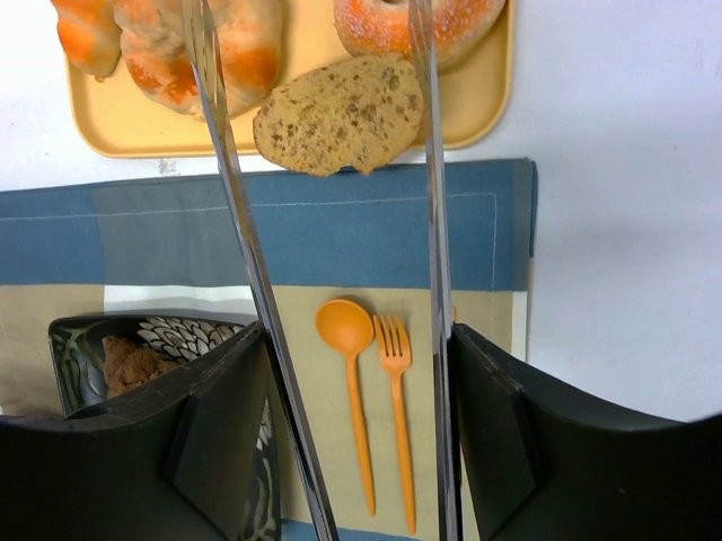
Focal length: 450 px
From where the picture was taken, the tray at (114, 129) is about 328 millimeters away.
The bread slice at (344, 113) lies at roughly 250 millimeters from the camera.
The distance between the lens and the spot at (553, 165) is 261 millimeters.
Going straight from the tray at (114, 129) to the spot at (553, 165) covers 307 millimeters.
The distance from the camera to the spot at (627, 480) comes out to 51 millimeters.
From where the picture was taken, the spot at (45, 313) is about 382 millimeters away.
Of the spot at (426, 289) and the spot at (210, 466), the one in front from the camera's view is the spot at (210, 466).
